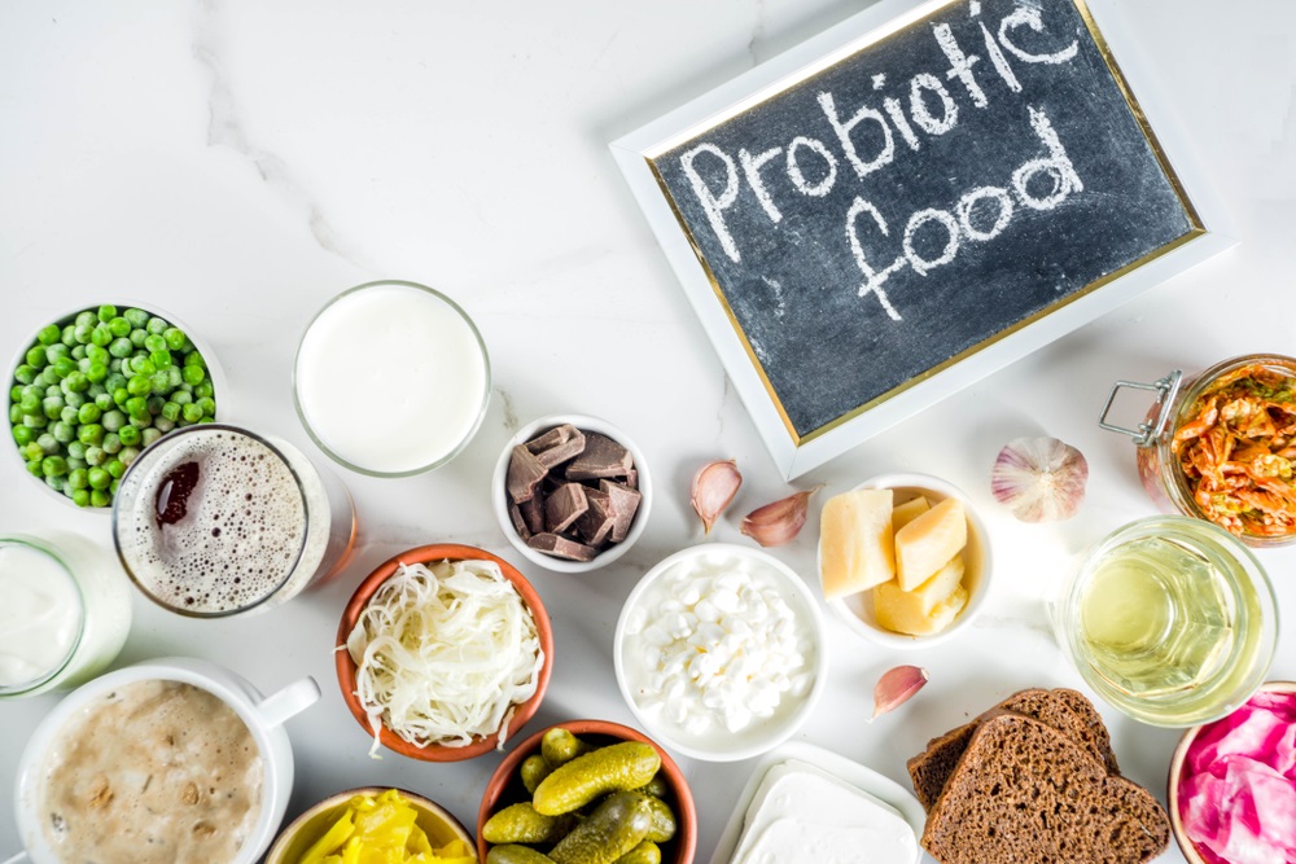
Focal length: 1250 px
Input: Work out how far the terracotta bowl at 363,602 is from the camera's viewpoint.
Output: Roughly 62.6 centimeters.
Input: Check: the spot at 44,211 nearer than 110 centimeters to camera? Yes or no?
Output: Yes.
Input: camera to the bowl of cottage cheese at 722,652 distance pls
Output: Roughly 63.1 centimeters.
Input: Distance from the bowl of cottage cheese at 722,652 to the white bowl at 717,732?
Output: Roughly 4.8 centimeters.
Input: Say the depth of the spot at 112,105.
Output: Roughly 69.3 centimeters.
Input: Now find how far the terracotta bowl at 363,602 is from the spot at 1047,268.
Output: Roughly 40.8 centimeters.
